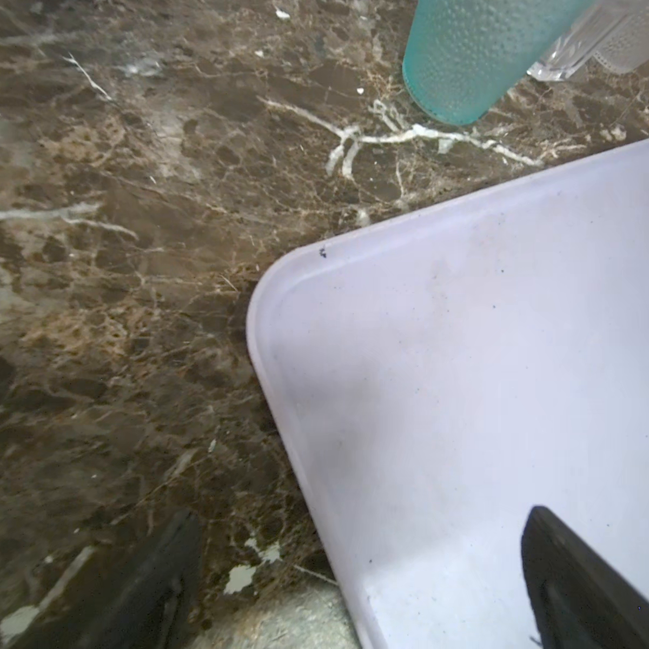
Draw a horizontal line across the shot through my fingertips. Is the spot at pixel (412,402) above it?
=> Yes.
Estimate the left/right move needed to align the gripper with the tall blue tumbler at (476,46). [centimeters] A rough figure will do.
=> My estimate is 6 centimeters right.
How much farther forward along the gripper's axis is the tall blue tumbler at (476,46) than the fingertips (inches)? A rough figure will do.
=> That'd be 6 inches.
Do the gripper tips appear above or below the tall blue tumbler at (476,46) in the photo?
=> In the photo, the gripper tips are below the tall blue tumbler at (476,46).
